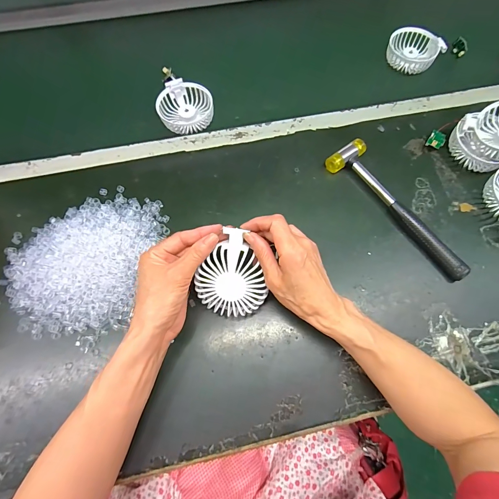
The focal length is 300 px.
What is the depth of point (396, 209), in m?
0.407
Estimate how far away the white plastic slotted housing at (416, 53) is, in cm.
56.6
